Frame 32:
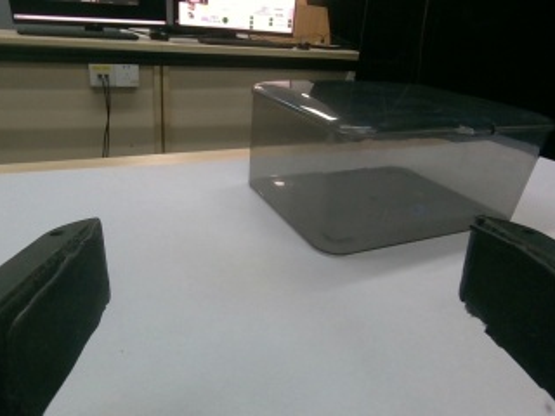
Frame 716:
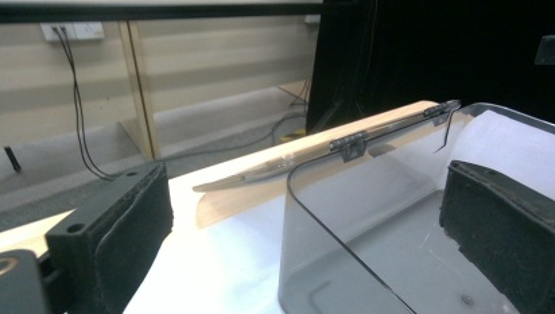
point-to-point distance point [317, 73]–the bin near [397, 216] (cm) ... 114.0
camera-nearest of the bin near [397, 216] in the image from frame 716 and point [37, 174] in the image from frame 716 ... bin near [397, 216] in the image from frame 716
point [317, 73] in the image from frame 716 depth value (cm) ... 131.9
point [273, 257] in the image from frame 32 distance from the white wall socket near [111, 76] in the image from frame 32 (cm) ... 126.9
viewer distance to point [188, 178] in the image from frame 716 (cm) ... 30.6
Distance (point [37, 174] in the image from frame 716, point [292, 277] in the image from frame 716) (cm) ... 151.6
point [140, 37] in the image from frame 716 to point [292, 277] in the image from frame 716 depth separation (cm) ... 92.6
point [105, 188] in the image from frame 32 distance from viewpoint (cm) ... 35.3
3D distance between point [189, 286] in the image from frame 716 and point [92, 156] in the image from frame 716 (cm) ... 146.9
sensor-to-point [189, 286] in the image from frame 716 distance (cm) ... 19.5
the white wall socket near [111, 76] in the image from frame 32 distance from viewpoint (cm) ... 128.5
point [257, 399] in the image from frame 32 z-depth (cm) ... 17.2
